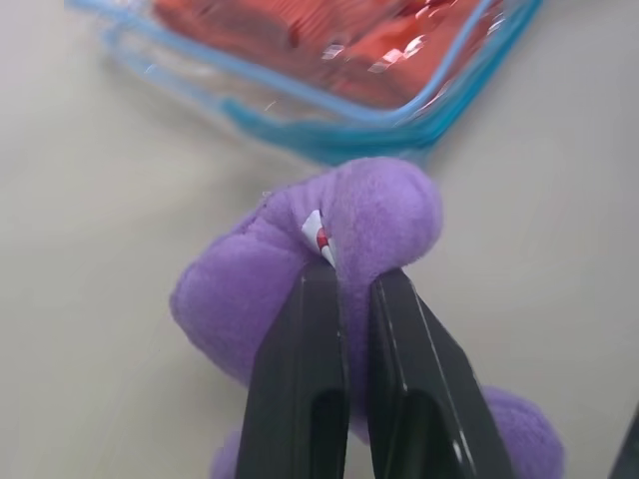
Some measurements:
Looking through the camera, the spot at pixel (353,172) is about 9.3 cm away.
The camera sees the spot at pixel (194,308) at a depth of 9.3 cm.
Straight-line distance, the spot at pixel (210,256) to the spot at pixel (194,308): 1.4 cm.
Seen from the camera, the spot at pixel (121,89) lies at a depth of 19.1 cm.
